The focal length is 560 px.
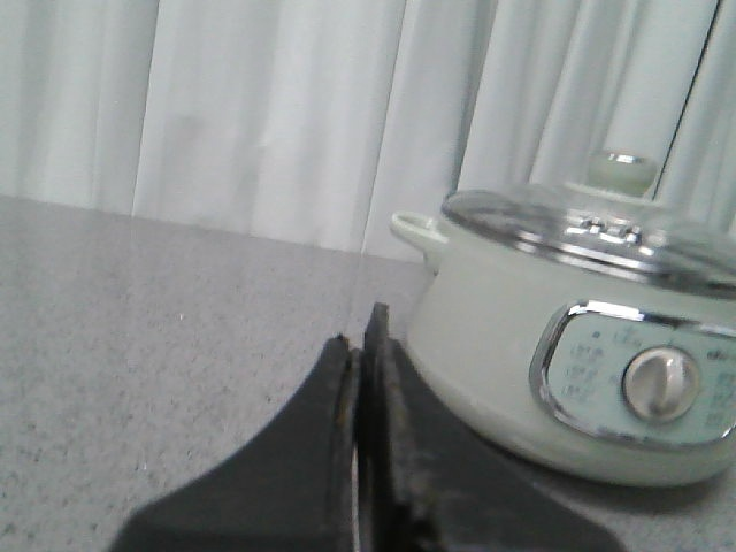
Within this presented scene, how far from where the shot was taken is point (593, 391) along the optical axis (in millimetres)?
313

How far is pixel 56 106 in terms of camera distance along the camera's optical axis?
72.2 cm

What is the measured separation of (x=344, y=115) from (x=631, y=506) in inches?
22.18

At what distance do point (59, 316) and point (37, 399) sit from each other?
0.407 feet

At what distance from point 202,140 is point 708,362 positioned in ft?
2.06

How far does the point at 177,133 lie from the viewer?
738 mm

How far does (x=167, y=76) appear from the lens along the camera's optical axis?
0.71 metres

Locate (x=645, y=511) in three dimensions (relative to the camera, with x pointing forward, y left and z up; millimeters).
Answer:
(330, -161, -151)

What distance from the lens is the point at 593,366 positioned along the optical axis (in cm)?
31.1

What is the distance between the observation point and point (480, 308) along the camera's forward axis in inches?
13.78

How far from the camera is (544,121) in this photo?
0.78 m

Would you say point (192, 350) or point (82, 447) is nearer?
point (82, 447)

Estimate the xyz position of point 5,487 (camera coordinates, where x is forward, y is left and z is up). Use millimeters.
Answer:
(260, 167, -108)

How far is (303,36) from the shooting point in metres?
0.72

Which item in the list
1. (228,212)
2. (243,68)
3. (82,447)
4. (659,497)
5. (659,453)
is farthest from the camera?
(228,212)

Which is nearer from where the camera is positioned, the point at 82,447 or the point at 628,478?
the point at 82,447

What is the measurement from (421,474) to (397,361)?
4.2cm

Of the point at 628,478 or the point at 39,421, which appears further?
the point at 628,478

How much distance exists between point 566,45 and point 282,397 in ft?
1.99

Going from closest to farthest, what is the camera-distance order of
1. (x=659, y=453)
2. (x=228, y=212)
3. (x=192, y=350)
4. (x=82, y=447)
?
1. (x=82, y=447)
2. (x=659, y=453)
3. (x=192, y=350)
4. (x=228, y=212)

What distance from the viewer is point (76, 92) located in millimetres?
717

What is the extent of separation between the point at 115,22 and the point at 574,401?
670 millimetres

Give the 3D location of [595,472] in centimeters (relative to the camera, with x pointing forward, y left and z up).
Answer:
(33.4, -13.3, -13.0)
